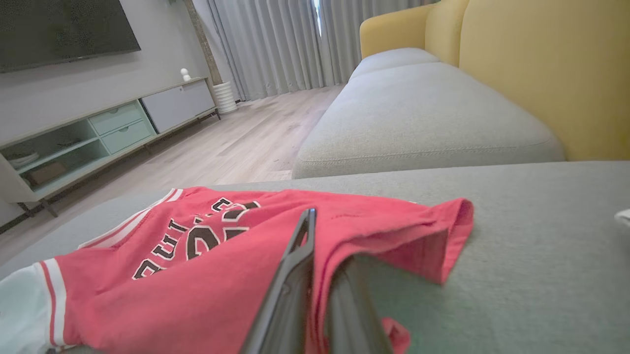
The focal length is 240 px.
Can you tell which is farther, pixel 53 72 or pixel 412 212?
pixel 53 72

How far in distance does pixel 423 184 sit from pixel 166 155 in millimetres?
2327

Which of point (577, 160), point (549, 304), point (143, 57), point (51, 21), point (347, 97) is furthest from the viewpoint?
point (143, 57)

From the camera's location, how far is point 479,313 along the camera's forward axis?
0.158 meters

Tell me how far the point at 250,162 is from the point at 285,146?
271mm

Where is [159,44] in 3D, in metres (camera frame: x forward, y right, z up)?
(2.526, -1.663, 1.628)

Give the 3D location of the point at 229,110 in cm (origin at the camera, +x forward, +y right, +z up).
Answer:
(319.9, -113.8, 113.4)

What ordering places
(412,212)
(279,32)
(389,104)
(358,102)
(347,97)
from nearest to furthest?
1. (412,212)
2. (389,104)
3. (358,102)
4. (347,97)
5. (279,32)

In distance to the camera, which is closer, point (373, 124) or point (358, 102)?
point (373, 124)

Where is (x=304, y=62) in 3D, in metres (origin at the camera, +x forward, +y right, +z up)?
(3.383, -0.143, 1.879)

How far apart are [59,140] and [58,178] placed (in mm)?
320

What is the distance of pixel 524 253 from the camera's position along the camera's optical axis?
18.9cm

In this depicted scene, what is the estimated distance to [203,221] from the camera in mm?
262

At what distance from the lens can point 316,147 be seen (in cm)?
58.3

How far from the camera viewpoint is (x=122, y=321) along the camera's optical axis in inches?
6.64

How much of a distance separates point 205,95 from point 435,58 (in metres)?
2.385

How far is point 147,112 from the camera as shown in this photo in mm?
2059

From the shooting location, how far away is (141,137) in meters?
2.021

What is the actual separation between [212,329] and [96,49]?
9.104 feet

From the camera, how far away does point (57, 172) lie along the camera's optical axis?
66.92 inches

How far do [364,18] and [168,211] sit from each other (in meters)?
3.529

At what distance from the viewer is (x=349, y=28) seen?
3036 mm

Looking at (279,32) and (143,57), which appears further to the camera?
(279,32)
